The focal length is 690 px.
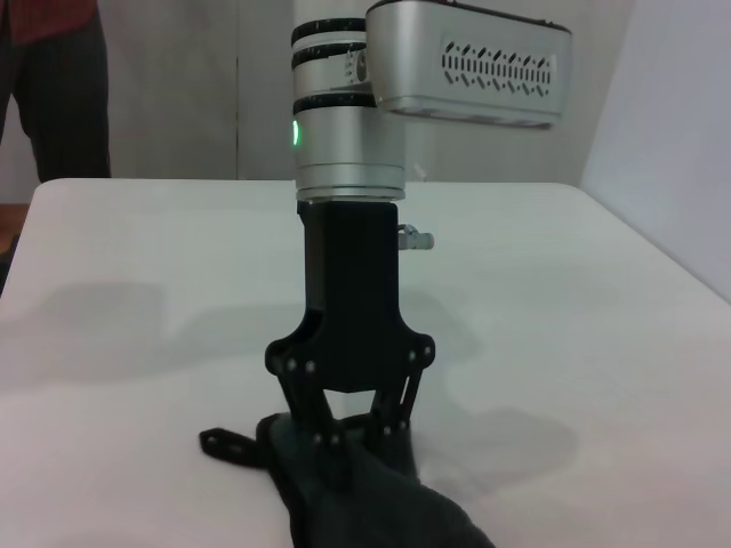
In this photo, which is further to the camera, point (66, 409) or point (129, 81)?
point (129, 81)

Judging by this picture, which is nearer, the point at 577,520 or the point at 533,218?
the point at 577,520

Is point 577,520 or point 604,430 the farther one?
point 604,430

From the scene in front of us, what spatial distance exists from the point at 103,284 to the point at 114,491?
0.201 meters

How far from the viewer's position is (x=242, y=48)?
5.016 ft

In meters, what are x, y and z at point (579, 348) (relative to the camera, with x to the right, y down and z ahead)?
(0.156, 0.055, 0.523)

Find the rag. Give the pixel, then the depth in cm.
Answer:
(366,502), 32.7 cm

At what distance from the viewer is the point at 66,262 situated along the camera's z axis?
21.03 inches

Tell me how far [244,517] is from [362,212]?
167 millimetres

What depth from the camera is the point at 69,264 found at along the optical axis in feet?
1.749

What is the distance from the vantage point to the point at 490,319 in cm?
54.1

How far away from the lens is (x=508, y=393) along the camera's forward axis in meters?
0.463

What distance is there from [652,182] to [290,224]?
36.9 centimetres

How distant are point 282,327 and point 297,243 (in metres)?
0.129

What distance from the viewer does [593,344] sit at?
0.531 m

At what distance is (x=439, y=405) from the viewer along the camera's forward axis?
0.442 metres

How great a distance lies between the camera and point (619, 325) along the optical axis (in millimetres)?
560

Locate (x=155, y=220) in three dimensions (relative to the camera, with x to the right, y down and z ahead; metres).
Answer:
(-0.190, -0.049, 0.609)
